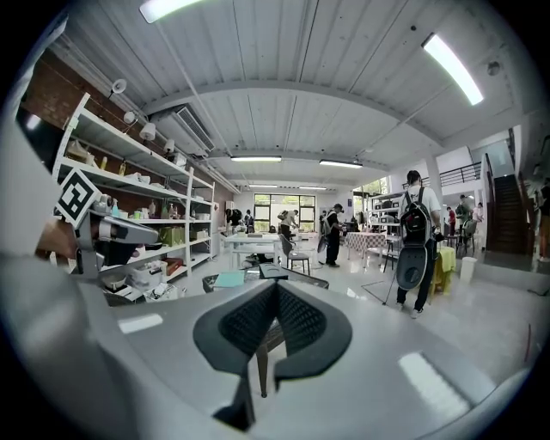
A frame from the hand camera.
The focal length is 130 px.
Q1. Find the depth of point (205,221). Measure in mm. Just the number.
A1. 2676

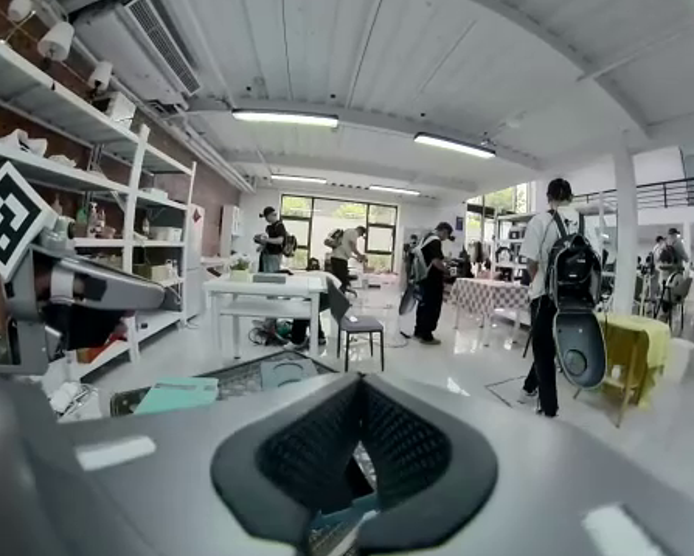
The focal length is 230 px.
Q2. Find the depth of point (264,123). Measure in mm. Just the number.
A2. 2952

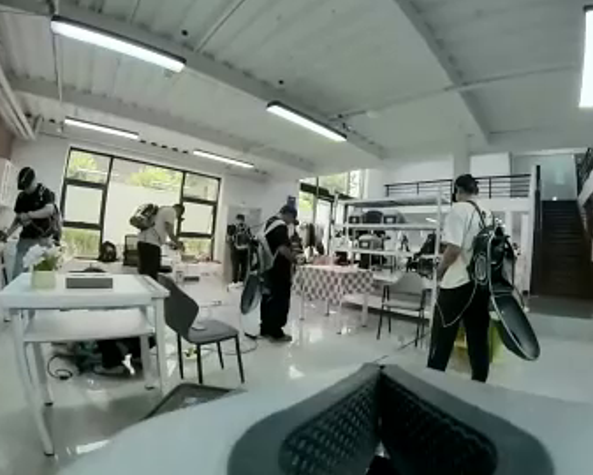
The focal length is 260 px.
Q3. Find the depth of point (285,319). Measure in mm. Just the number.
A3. 2783

